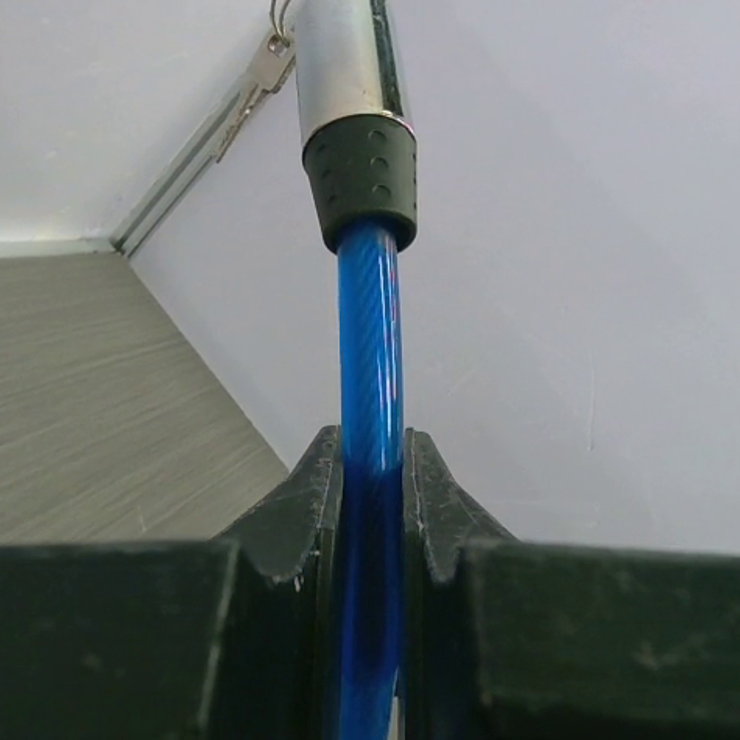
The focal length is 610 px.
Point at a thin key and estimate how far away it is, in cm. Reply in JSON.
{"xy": [271, 66], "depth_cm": 71.4}
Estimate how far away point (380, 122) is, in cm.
12.7
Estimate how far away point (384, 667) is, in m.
0.106
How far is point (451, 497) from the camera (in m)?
0.099
